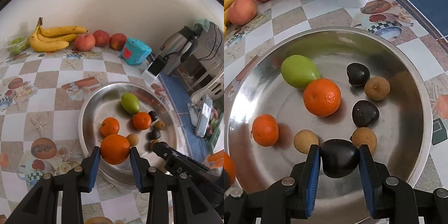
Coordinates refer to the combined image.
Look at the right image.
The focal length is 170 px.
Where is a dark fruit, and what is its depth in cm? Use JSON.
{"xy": [340, 158], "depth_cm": 10.8}
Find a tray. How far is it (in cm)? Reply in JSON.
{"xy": [415, 93], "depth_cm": 14.9}
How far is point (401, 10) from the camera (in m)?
0.227
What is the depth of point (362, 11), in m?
0.244
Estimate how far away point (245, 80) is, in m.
0.204
